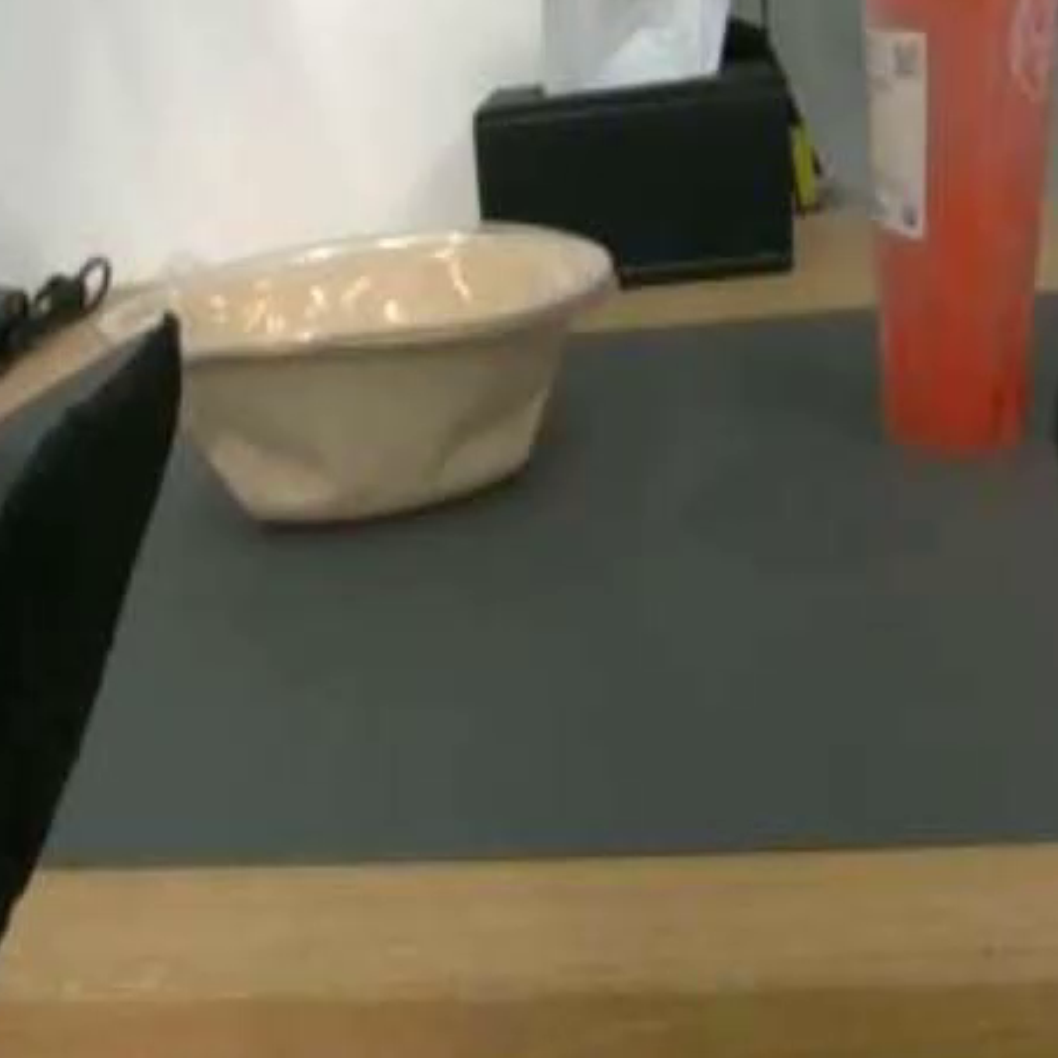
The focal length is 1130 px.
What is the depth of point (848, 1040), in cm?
24.5
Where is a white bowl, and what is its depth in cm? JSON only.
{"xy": [368, 380], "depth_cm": 42.5}
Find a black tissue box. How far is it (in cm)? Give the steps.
Pixel: (672, 174)
Endpoints: (481, 194), (789, 163)
Size in pixels = √((789 − 481)² + (194 − 163)²) = 310 px
Real size ≈ 19.6 cm
Depth = focal length × real size ÷ size in pixels = 1130 × 19.6 ÷ 310 = 71.4 cm
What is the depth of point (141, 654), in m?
0.399
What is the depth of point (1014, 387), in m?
0.445
